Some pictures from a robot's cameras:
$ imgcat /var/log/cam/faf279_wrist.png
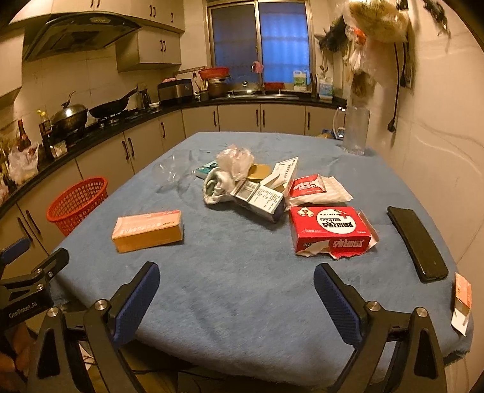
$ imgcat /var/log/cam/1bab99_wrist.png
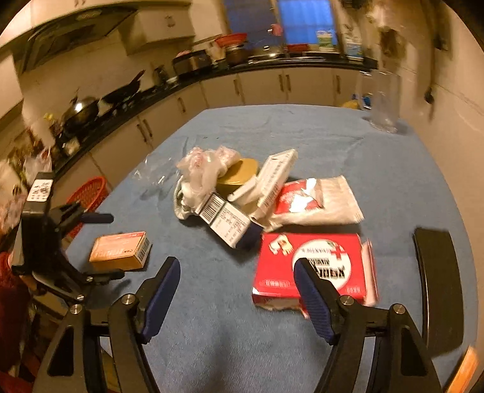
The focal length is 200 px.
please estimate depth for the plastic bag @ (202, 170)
0.23 m.
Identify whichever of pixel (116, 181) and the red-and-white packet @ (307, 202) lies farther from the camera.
Pixel (116, 181).
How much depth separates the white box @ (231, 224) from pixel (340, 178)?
0.03 m.
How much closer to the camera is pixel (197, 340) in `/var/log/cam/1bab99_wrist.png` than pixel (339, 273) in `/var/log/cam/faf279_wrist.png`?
0.05 m.
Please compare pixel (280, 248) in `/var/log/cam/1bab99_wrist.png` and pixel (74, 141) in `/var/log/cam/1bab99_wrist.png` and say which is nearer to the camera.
Pixel (280, 248) in `/var/log/cam/1bab99_wrist.png`.
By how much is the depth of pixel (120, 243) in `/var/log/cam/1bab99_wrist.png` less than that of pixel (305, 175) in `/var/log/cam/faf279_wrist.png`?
0.18 m.
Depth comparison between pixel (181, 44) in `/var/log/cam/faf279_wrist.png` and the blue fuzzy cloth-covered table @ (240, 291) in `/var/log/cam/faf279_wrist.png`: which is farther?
Pixel (181, 44) in `/var/log/cam/faf279_wrist.png`.
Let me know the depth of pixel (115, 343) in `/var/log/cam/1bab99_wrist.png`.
0.04 m.
